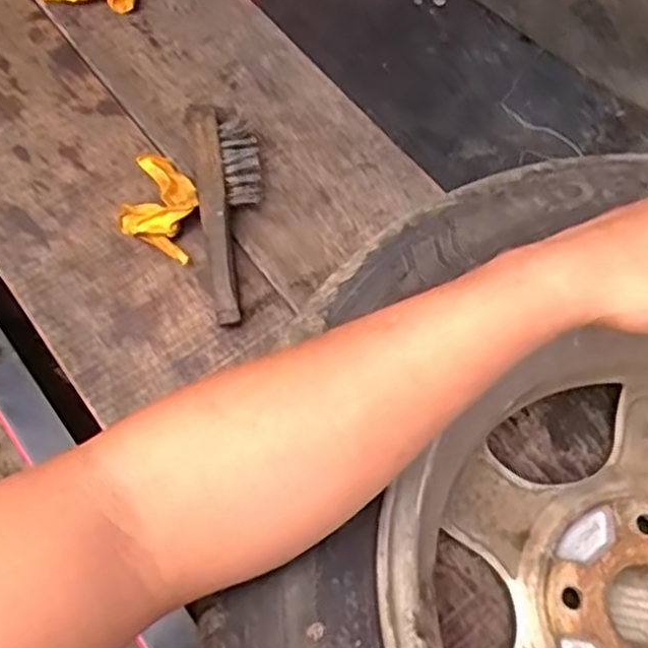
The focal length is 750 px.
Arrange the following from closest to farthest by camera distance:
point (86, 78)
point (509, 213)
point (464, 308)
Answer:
point (464, 308) → point (509, 213) → point (86, 78)

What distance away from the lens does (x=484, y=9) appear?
1173mm

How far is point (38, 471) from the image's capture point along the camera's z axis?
312 millimetres

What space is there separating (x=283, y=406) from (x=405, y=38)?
39.43 inches

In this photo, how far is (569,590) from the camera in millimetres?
473

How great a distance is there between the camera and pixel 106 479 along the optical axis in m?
0.305

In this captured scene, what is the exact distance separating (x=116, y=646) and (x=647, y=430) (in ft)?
1.273

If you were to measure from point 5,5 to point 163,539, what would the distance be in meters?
0.607

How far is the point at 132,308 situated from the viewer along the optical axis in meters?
0.582

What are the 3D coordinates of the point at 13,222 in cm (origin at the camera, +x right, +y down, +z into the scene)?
(-25.5, -8.3, 60.9)

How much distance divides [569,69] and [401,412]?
964 millimetres

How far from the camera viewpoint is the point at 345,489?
1.057ft

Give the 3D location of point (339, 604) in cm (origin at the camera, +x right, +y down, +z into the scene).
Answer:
(0.7, 12.8, 34.7)

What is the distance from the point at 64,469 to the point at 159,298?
0.944 feet

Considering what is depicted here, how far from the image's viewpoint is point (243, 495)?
311mm

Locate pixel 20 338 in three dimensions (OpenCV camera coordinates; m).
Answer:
(-0.361, 0.017, 0.888)

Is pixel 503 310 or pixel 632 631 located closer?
pixel 503 310

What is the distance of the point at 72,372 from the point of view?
0.557 meters

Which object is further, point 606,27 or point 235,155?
point 606,27

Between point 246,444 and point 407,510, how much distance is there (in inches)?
4.33

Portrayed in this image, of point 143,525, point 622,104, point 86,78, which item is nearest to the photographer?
point 143,525

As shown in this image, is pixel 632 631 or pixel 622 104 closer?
pixel 632 631

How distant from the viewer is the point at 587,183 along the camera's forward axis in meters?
0.449
